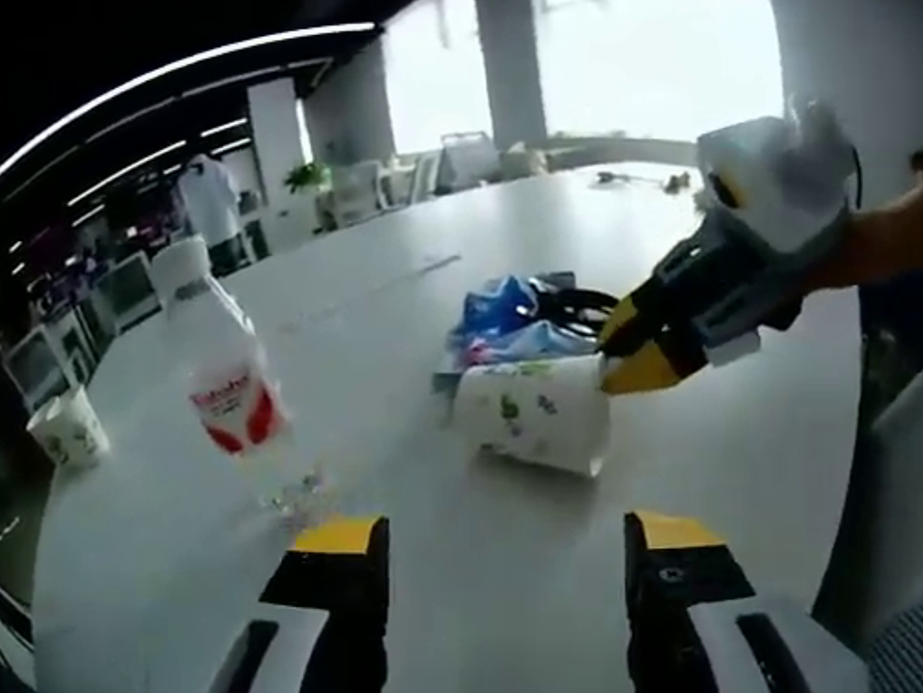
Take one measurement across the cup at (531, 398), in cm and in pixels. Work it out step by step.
Real span ≈ 5.5 cm
Opposite edges: (531, 362), (531, 461)
Apparent span = 461 - 362 = 99 px
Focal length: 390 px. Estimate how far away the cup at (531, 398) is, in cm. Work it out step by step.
Distance from the camera = focal length · real span / apparent span = 390 · 5.5 / 99 = 21.7 cm
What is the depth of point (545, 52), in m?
2.19
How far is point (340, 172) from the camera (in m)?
2.84
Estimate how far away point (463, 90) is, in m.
2.94
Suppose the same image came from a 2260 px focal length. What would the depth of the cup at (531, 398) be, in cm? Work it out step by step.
Distance from the camera = focal length · real span / apparent span = 2260 · 5.5 / 99 = 125.6 cm
